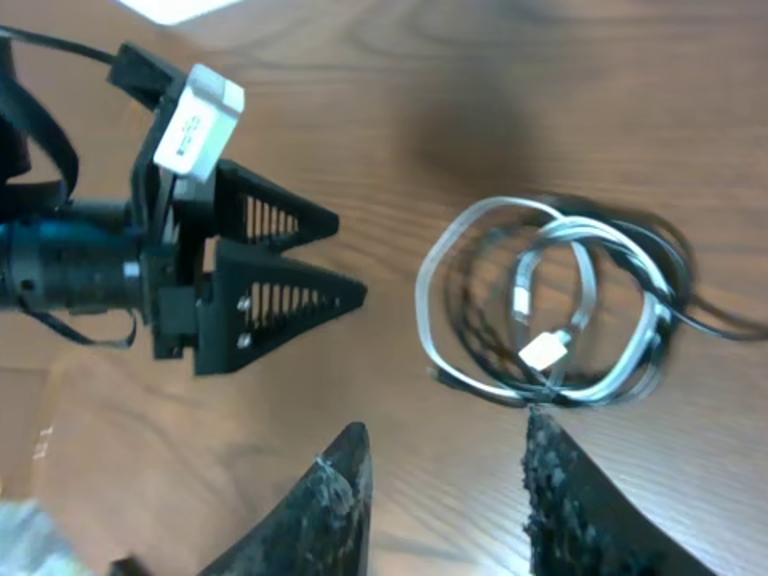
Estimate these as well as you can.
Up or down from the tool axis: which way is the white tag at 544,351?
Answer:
Move down.
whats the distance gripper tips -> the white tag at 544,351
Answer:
About 271 mm from the white tag at 544,351.
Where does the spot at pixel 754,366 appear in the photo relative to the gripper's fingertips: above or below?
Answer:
The spot at pixel 754,366 appears above the gripper's fingertips in the photo.
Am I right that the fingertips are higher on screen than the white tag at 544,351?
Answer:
No.
